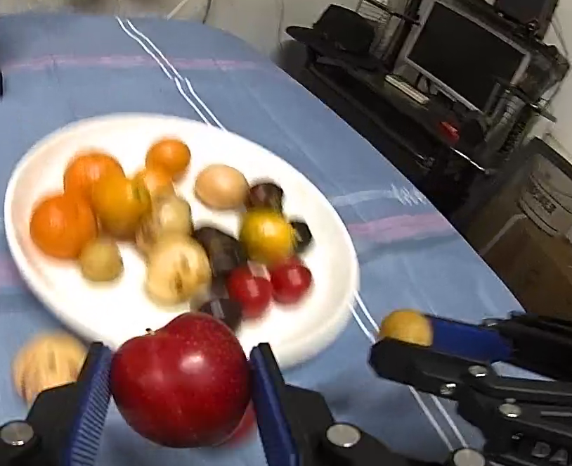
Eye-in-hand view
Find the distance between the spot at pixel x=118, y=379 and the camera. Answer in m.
Approx. 0.101 m
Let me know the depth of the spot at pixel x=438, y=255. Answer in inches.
Approx. 17.0 in
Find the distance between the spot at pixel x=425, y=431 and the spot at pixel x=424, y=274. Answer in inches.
Approx. 6.3 in
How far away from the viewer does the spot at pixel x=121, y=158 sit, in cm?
Approx. 34.1 cm
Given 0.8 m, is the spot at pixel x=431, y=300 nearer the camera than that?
Yes
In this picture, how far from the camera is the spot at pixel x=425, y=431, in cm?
Approx. 27.1 cm
